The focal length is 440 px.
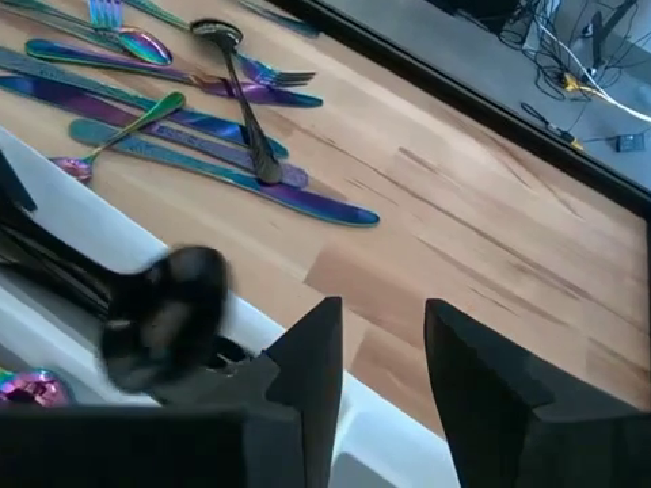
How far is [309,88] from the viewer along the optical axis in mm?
407

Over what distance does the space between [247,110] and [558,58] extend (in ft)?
7.757

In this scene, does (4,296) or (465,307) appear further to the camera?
(465,307)

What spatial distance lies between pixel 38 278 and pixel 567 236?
16.23 inches

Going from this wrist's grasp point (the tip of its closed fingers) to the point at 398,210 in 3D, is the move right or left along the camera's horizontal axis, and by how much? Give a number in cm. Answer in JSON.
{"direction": "right", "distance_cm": 4.4}

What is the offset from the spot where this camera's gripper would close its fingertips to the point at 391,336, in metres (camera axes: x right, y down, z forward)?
(0.029, 0.045, 0.187)

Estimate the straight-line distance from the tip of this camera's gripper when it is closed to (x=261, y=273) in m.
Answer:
0.195

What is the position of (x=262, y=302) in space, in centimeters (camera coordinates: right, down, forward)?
(-4.0, 3.8, 28.4)

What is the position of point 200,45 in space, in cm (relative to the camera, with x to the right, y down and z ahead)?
(-11.1, -17.7, 39.5)

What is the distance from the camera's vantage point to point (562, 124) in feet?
6.250

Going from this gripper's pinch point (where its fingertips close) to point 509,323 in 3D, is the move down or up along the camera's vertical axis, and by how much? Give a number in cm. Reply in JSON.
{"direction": "down", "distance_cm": 4.3}

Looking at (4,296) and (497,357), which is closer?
(497,357)

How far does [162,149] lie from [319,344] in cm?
28.5

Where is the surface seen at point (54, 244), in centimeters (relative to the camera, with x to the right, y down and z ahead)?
(-15.4, 0.0, 25.8)

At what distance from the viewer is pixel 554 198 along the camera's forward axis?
42.2 centimetres

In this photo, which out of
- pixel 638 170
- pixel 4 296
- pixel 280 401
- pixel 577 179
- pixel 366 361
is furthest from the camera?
pixel 638 170

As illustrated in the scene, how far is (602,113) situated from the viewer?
2.061 metres

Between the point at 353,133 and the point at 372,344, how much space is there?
0.639 feet

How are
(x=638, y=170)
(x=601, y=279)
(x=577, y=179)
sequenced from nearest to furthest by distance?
(x=601, y=279), (x=577, y=179), (x=638, y=170)

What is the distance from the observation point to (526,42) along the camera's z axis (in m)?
2.188

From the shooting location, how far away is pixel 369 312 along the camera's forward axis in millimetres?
301

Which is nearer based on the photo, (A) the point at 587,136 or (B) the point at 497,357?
(B) the point at 497,357

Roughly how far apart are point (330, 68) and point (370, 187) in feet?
0.484

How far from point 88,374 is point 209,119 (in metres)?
0.213

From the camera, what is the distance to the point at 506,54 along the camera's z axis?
209.1 cm

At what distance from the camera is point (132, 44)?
37.2 cm

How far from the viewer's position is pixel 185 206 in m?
0.306
